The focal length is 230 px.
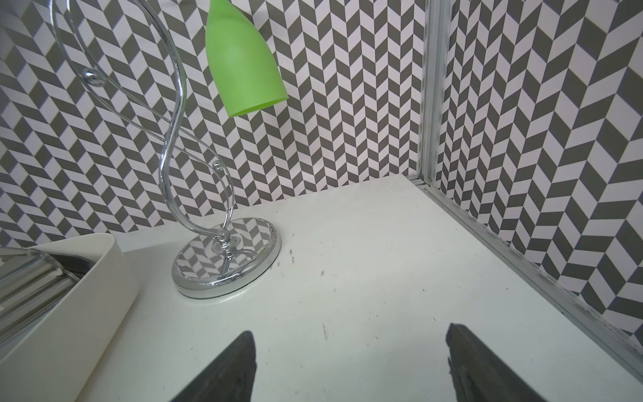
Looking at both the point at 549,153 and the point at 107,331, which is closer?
the point at 107,331

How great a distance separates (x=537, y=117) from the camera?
0.29 metres

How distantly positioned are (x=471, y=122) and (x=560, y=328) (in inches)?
12.30

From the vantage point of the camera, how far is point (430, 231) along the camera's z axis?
346 millimetres

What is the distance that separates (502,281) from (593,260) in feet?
0.33

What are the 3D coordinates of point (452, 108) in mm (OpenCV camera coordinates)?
(241, -180, 442)

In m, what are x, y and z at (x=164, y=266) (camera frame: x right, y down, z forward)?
(-0.249, 0.085, 0.337)

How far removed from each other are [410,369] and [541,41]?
37.5cm

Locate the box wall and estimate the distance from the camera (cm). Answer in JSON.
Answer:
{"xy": [87, 295], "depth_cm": 21.1}

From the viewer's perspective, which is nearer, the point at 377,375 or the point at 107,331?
the point at 377,375

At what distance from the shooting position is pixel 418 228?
1.164 ft

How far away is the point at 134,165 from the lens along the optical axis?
426 mm

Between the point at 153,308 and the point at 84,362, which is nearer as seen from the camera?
the point at 84,362

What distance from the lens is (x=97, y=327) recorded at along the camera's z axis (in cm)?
22.0

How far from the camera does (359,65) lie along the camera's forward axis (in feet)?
1.42

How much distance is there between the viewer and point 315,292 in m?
0.27

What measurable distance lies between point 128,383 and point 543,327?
39.0 centimetres

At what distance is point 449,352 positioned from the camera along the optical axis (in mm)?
198
